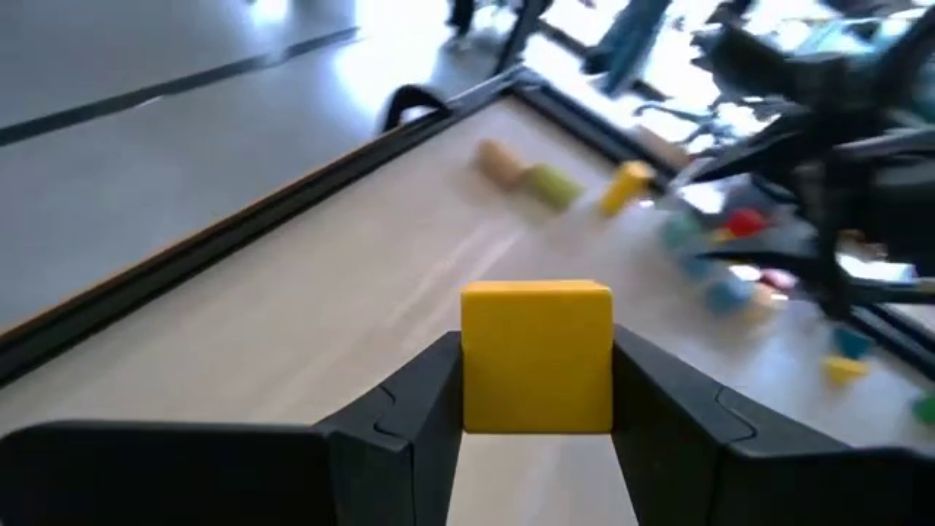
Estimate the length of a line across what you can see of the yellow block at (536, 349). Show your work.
Actual size ≈ 3.0 cm
Edge pixels: (536, 282), (536, 431)
Size in pixels = 431 − 282 = 149 px
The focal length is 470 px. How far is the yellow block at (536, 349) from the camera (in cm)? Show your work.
Depth = focal length × actual size ÷ size in pixels = 470 × 3.0 ÷ 149 = 9.5 cm
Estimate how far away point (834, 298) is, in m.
0.33
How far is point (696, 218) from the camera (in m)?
0.61
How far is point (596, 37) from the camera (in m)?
2.83
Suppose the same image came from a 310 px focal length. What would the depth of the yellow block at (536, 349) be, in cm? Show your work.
Depth = focal length × actual size ÷ size in pixels = 310 × 3.0 ÷ 149 = 6.2 cm
